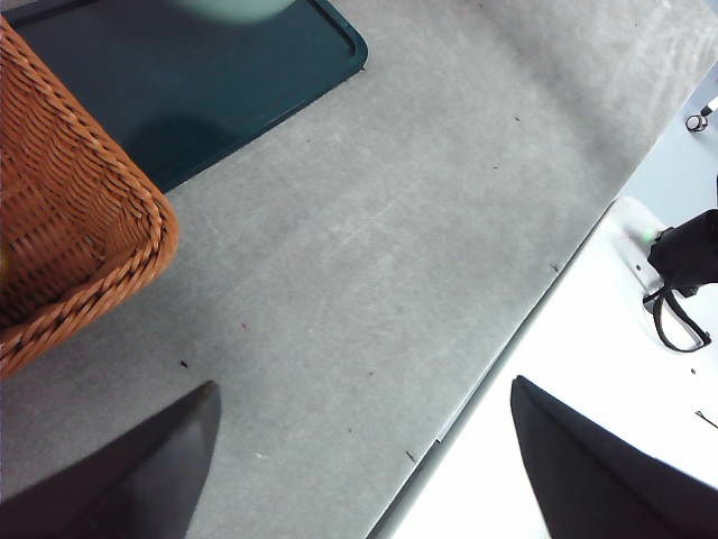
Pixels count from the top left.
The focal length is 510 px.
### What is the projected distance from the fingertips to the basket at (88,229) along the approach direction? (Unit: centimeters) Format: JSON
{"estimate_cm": 18.8}

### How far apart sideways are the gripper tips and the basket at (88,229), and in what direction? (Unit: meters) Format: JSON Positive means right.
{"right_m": -0.167}

